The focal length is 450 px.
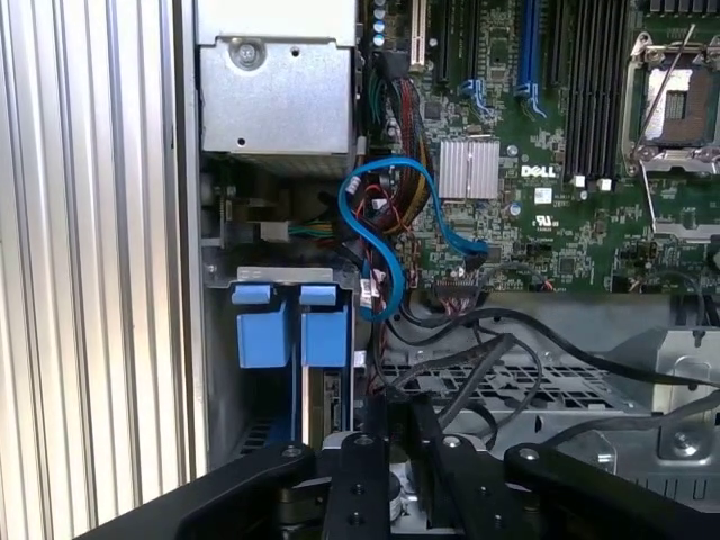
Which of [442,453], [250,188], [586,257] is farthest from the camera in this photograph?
[586,257]

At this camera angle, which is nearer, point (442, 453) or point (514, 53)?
point (442, 453)

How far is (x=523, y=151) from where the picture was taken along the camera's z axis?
33.4 cm

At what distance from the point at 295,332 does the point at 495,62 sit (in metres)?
0.247

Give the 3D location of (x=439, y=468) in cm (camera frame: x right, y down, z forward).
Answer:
(1.9, 4.5, 10.4)

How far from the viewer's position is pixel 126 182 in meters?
0.342

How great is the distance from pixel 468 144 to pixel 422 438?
0.257 m

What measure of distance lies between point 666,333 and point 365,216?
20.1 cm

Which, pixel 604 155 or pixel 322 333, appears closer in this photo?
pixel 322 333

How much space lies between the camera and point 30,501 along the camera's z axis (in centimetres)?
36.6

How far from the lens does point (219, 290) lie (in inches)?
8.62

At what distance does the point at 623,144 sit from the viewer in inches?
13.15

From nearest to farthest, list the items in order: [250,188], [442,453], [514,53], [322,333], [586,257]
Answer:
[442,453] < [322,333] < [250,188] < [514,53] < [586,257]

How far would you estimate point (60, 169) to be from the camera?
33.9cm

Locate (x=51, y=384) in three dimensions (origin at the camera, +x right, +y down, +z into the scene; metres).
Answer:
(-0.251, 0.088, 0.359)

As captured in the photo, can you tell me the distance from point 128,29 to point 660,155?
41.0 centimetres

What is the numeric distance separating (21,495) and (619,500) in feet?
1.492

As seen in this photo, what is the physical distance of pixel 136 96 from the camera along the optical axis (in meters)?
0.335

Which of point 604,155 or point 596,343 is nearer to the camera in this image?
point 604,155

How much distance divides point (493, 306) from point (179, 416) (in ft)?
0.893

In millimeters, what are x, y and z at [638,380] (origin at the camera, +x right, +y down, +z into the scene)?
(182, 68, 287)

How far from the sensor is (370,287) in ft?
0.959

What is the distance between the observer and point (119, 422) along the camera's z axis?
364 mm
